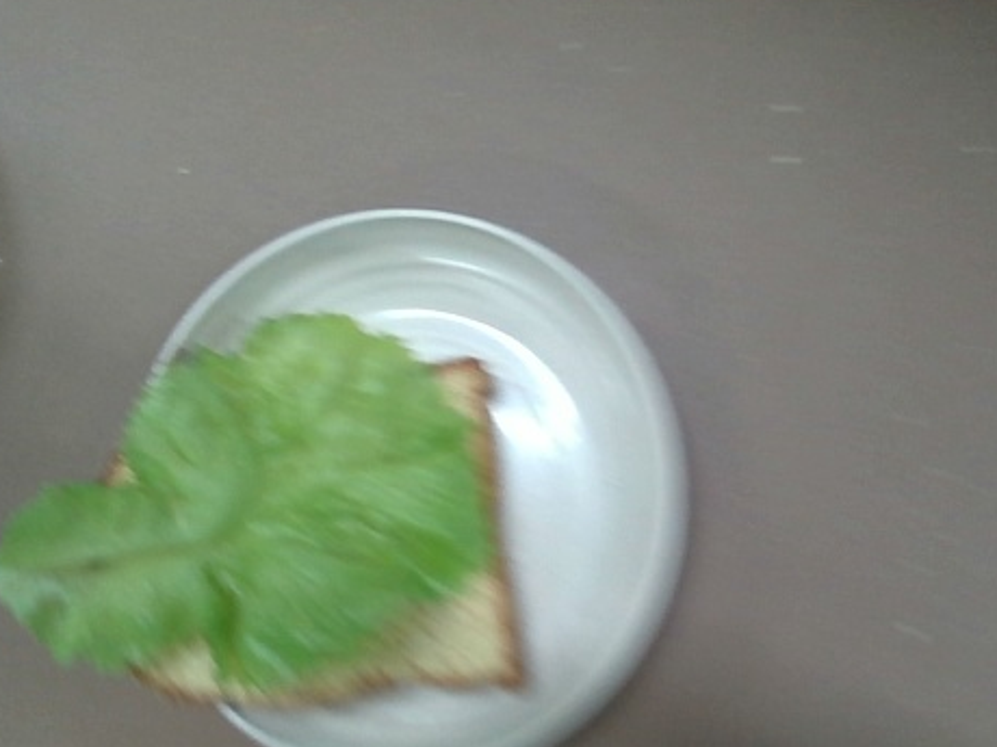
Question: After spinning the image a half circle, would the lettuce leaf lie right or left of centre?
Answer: Right

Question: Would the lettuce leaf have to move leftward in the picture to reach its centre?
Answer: No

